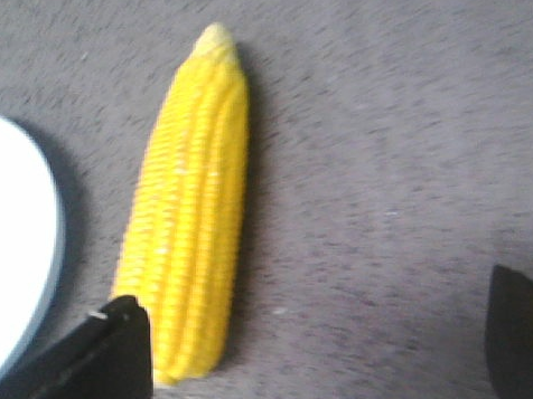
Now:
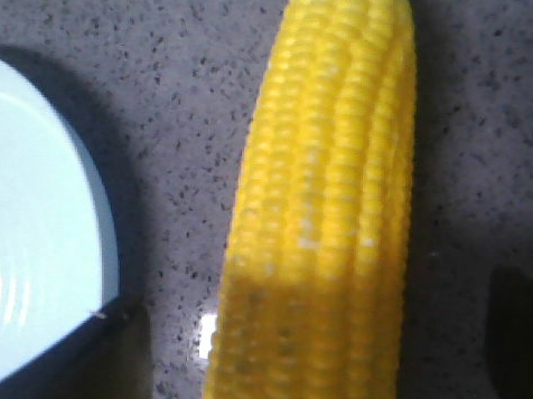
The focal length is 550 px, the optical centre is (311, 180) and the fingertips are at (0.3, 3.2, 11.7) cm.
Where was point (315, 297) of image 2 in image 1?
[183, 195]
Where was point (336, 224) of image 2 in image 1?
[196, 162]
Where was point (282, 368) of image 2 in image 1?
[164, 227]
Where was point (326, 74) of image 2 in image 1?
[193, 97]
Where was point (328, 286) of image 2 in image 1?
[191, 191]
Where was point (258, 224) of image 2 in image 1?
[154, 167]
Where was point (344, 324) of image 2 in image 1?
[199, 209]
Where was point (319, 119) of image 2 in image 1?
[189, 116]
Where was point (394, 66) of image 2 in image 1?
[232, 96]
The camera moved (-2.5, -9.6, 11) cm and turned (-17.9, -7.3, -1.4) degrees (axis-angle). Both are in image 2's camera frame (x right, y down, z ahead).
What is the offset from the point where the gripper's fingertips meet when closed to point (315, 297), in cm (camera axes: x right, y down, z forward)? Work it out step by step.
In image 1: (183, 195)
Lens distortion: small
Corrected for the turn = (183, 195) rotated by (17.9, 7.3, 1.4) degrees = (254, 18)
Disparity in y = 18 - 297 = -279 px
Pixels from centre = 18 - 180 = -162 px
Depth = (focal length * move down - pixels from centre * move ahead) / disparity = (550 * (-9.6) - (-162) * 11) / (-279) = (-5280 - (-1782)) / (-279) = -3498 / (-279) = 12.5 cm
Right of the camera = (x - centre x) * depth / focal length = (315 - 311) * 12.5 / 550 = 0.1 cm
Down from the camera = (y - centre y) * depth / focal length = (297 - 180) * 12.5 / 550 = 2.7 cm
From the fingertips = (right, down, depth) - fingertips = (0.1, 2.7, 12.5) - (0.3, 3.2, 11.7) = (-0.2, -0.5, 0.8) cm
Would the fingertips close on that exact spot? maybe
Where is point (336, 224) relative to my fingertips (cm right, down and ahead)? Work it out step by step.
In image 1: (196, 162)
Lens distortion: small
Corrected for the turn = (196, 162) rotated by (17.9, 7.3, 1.4) degrees = (266, -18)
Disparity in y = -18 - 224 = -242 px
Pixels from centre = -18 - 180 = -198 px
Depth = (focal length * move down - pixels from centre * move ahead) / disparity = (550 * (-9.6) - (-198) * 11) / (-242) = (-5280 - (-2178)) / (-242) = -3102 / (-242) = 12.8 cm
Right of the camera = (x - centre x) * depth / focal length = (336 - 311) * 12.8 / 550 = 0.6 cm
Down from the camera = (y - centre y) * depth / focal length = (224 - 180) * 12.8 / 550 = 1.0 cm
From the fingertips = (right, down, depth) - fingertips = (0.6, 1.0, 12.8) - (0.3, 3.2, 11.7) = (0.3, -2.2, 1.1) cm
Would the fingertips close on that exact spot? no
